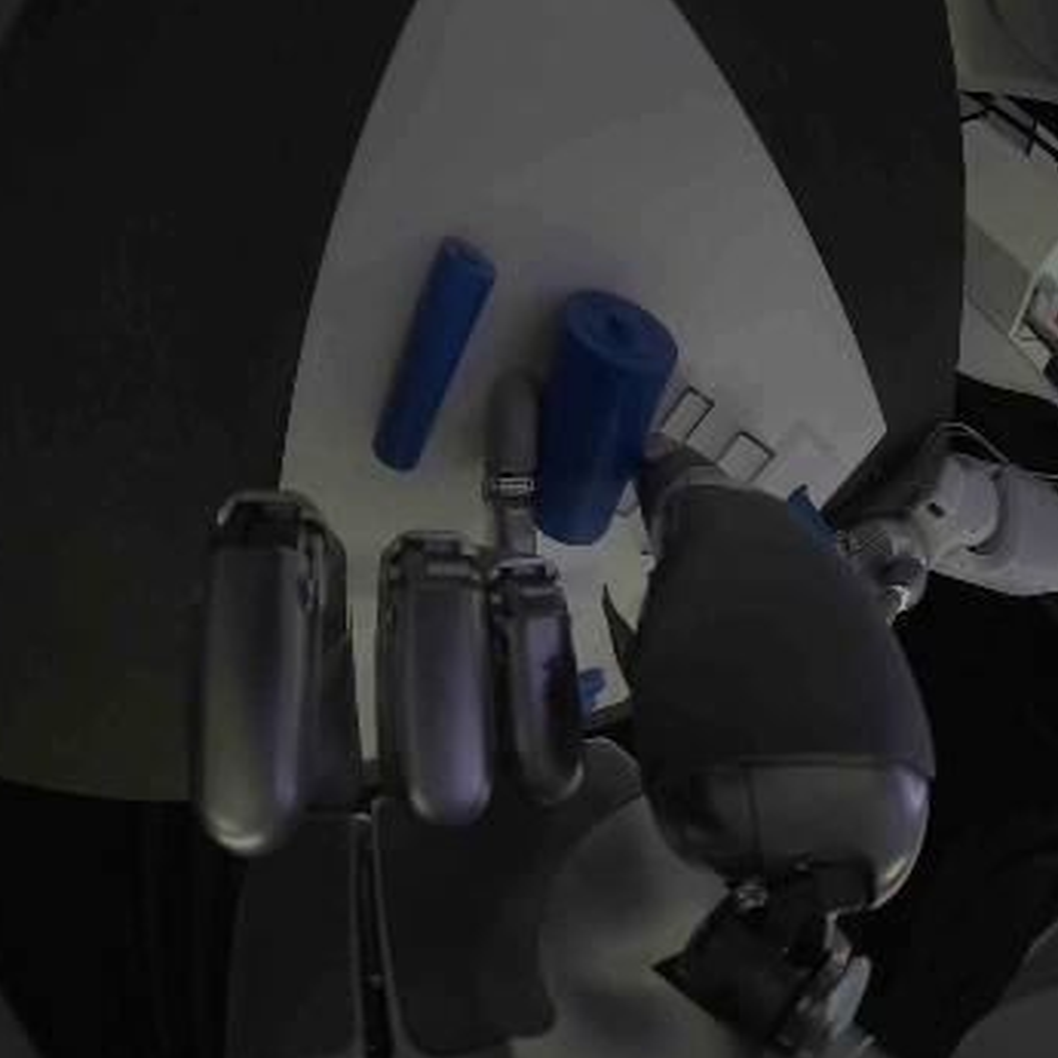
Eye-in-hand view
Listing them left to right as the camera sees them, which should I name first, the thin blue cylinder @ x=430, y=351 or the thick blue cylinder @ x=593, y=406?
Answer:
The thin blue cylinder
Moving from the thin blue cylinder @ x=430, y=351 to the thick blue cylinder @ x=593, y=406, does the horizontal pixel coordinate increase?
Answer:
Yes
